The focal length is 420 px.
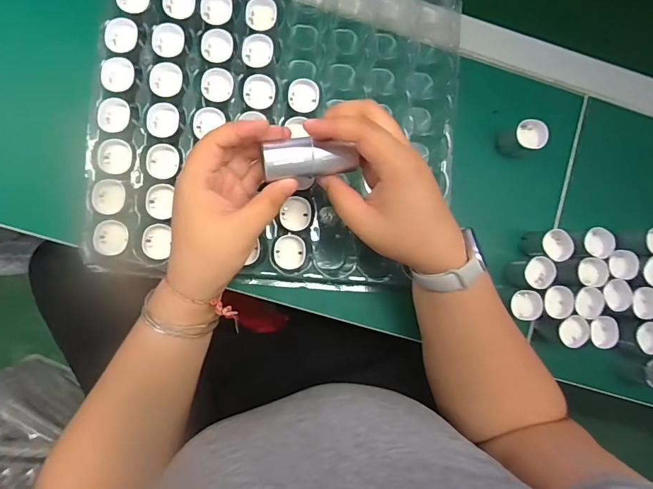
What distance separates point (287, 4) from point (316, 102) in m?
0.095

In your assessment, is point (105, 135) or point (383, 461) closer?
point (383, 461)

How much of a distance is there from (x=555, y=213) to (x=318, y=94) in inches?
10.99

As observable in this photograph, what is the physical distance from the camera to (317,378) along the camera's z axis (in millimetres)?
511

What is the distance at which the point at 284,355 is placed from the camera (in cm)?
52.6

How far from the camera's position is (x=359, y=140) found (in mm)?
280

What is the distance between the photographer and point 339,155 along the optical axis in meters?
0.318

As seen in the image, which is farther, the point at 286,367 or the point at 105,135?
the point at 286,367

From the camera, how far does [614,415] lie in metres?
0.526

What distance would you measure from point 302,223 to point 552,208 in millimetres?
273

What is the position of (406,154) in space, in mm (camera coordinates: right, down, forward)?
(53, -61, 288)

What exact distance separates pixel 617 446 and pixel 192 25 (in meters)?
0.667

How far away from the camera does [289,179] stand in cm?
31.4

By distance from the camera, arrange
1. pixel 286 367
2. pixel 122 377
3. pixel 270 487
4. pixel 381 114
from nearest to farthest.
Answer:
pixel 270 487 → pixel 381 114 → pixel 122 377 → pixel 286 367

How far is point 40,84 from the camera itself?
543 mm

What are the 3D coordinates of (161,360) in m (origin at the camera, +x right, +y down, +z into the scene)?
(-0.142, 0.100, 0.351)

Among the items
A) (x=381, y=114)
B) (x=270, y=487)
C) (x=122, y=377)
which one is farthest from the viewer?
(x=122, y=377)

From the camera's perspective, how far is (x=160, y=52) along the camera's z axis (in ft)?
1.234

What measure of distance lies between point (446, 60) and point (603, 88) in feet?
0.801

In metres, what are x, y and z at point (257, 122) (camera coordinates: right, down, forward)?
(-0.050, -0.086, 0.293)

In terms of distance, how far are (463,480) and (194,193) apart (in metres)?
0.256

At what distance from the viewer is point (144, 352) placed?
0.346m
